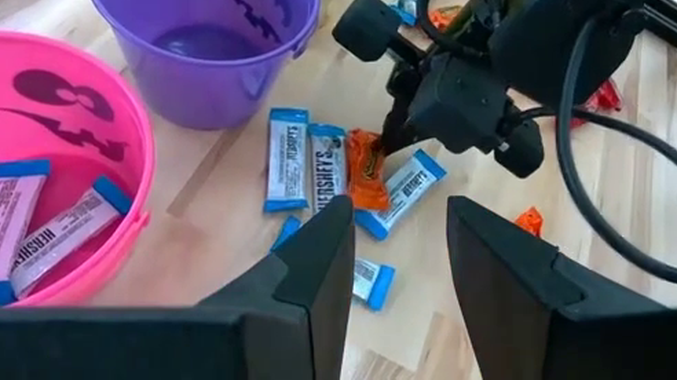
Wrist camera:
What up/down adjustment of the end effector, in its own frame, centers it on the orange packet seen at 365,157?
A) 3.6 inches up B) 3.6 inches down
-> B)
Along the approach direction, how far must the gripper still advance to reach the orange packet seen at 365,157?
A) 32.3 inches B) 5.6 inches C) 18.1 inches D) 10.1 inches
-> D)
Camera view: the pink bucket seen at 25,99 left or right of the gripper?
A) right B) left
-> B)
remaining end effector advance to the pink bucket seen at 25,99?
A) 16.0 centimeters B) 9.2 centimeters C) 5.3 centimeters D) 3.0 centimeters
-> A)
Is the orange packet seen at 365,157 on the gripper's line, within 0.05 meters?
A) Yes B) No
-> B)
